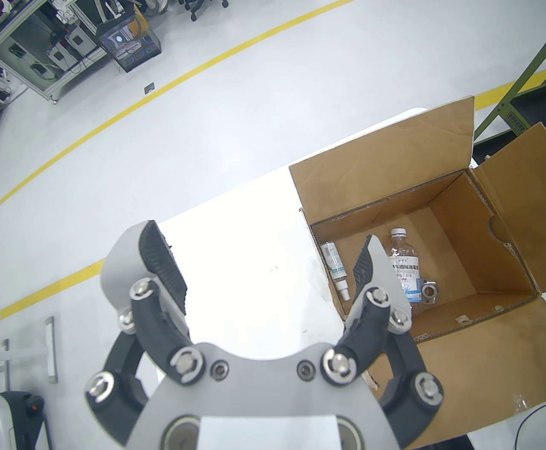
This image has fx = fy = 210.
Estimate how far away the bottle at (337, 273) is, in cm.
47.1
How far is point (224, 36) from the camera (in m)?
1.866
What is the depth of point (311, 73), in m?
1.481
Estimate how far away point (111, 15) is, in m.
1.832
